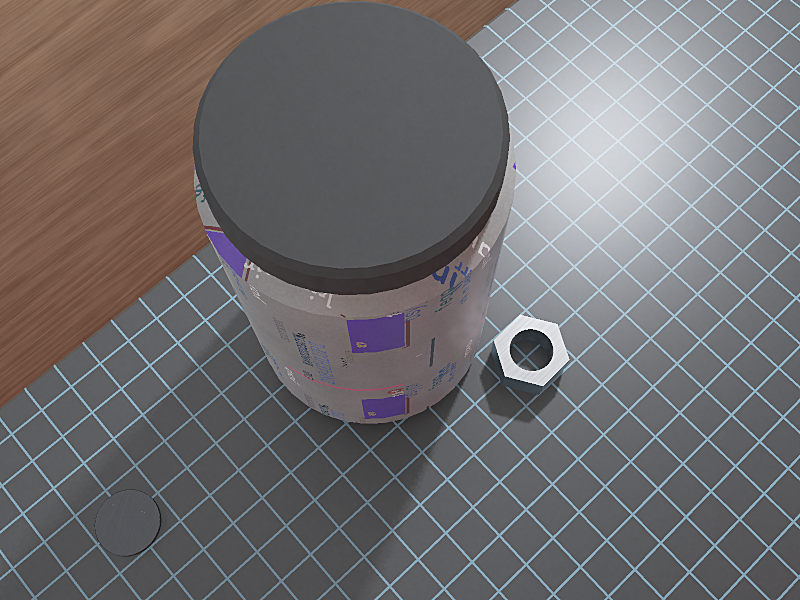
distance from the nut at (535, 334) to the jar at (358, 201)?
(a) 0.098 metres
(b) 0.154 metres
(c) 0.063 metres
b
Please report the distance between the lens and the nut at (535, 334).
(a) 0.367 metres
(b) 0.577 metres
a
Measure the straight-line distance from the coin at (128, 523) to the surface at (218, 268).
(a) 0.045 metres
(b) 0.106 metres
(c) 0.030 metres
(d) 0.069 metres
b
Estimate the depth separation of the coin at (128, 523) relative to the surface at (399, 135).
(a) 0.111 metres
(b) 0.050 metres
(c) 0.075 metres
a
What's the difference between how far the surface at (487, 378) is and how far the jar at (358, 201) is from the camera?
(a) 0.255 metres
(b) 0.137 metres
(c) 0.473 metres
b
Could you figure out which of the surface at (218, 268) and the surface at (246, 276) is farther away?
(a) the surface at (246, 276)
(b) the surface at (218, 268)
b
